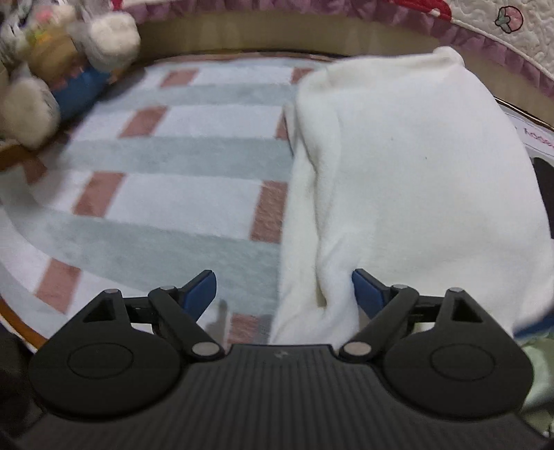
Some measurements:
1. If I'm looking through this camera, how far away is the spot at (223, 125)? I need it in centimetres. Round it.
32
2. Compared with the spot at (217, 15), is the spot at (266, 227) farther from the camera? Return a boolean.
False
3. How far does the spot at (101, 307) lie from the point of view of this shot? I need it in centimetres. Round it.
8
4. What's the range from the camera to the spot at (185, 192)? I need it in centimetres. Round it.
26
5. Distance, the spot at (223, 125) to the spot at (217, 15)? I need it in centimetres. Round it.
29
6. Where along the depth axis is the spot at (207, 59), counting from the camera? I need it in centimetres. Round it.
43
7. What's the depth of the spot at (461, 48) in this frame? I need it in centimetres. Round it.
33
